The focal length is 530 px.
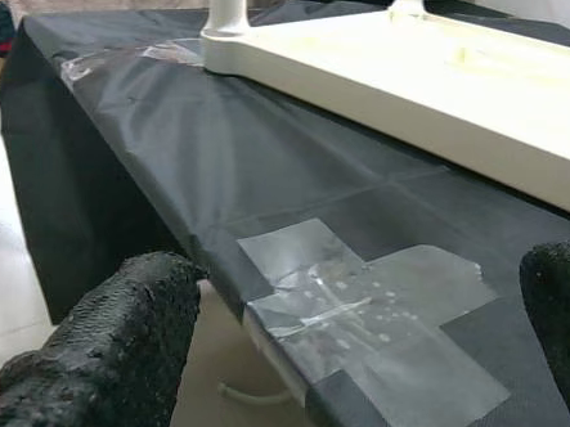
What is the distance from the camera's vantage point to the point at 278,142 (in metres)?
0.43

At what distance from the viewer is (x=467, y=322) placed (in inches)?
10.01

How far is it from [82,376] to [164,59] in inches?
21.96

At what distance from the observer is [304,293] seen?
27.0 cm

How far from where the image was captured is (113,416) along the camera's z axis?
2.63 inches

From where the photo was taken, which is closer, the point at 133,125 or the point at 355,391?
the point at 355,391

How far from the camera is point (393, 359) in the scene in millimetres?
233

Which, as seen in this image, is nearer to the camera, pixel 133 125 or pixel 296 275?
pixel 296 275

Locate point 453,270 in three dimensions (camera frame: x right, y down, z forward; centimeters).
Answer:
(9.5, 3.2, 29.0)

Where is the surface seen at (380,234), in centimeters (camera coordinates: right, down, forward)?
(5.9, 1.3, 31.9)

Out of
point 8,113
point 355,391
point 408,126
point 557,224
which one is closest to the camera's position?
point 355,391

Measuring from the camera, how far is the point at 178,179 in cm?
36.8

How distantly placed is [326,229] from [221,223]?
2.51 inches

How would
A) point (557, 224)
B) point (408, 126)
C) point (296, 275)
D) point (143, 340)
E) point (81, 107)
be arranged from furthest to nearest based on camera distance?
point (81, 107)
point (408, 126)
point (557, 224)
point (296, 275)
point (143, 340)

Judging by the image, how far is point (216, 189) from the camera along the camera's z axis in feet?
1.17

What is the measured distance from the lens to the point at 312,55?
52.1 cm

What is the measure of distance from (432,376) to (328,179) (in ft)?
0.60

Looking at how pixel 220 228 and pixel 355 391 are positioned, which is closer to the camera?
pixel 355 391

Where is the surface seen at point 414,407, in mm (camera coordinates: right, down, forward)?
(53, 79, 210)

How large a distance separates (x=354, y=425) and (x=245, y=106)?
34.9cm

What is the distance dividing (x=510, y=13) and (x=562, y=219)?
2.789 feet

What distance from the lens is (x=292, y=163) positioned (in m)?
0.40

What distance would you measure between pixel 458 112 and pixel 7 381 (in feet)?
1.28
